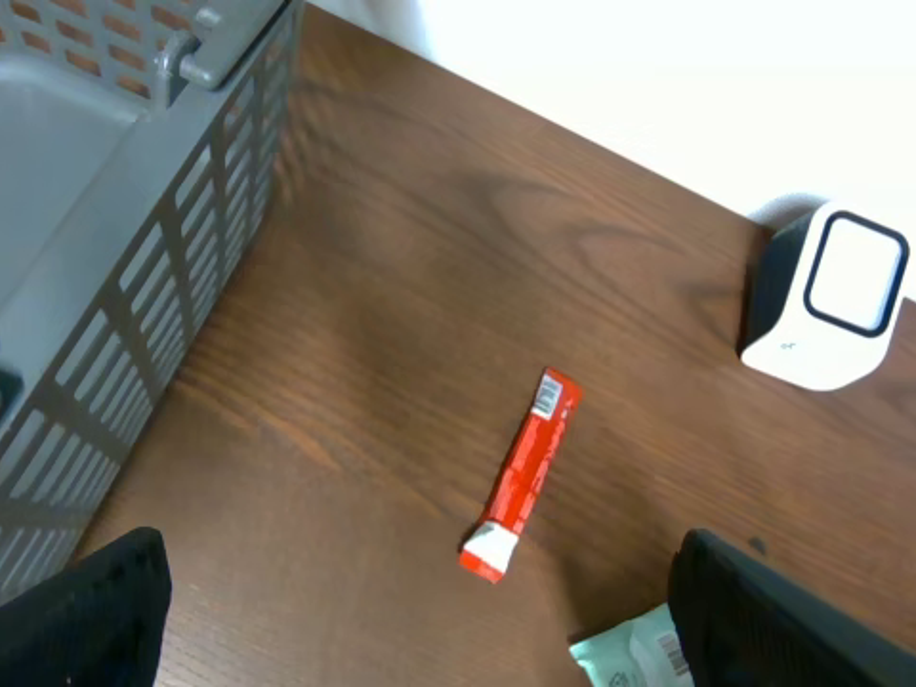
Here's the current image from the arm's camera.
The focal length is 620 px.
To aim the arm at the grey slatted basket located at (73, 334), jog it 7.7cm left and 1.2cm up.
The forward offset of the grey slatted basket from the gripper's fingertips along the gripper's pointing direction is 5.6cm.
